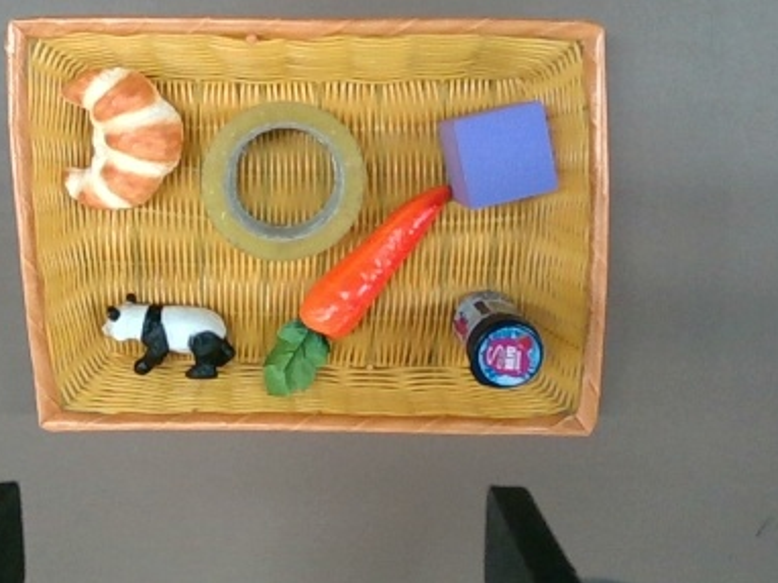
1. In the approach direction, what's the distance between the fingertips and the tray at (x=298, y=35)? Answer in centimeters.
37.1
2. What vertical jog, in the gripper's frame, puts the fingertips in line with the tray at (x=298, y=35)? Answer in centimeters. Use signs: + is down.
-16.1
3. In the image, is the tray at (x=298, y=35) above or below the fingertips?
above
